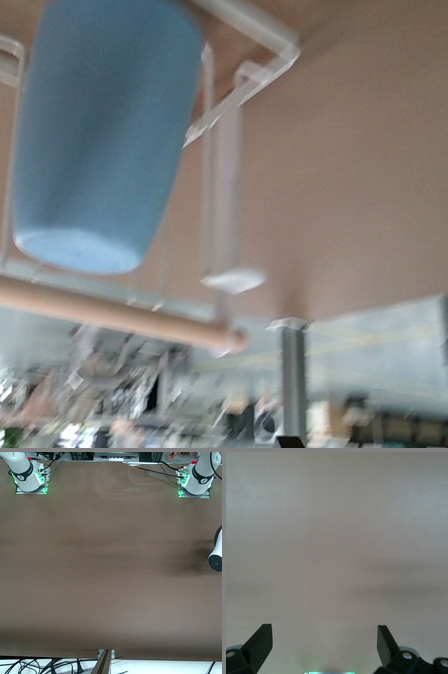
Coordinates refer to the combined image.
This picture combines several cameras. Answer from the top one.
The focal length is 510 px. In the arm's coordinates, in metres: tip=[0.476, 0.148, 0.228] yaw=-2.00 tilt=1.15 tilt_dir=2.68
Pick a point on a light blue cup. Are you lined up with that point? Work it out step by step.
Light blue cup: at (103, 131)
Where the gripper would land if lowered vertically: (155, 69)
Offset right in the image: about -0.018 m
Offset up in the image: about 0.004 m
Image right, in the arm's axes = (cos(yaw), sin(yaw)) = (cos(-2.00), sin(-2.00)) = (-0.416, -0.909)
Image up, in the arm's axes = (-sin(yaw), cos(yaw)) = (0.909, -0.416)
Move = offset right * image right + offset up * image up = -0.018 * (-0.416, -0.909) + 0.004 * (0.909, -0.416) = (0.011, 0.015) m
Goal = tip + move = (0.476, 0.148) + (0.011, 0.015) = (0.487, 0.163) m
Distance to move = sqrt(0.011^2 + 0.015^2) = 0.019 m
Lined up (within 0.02 m)? 0.019 < 0.02, so yes
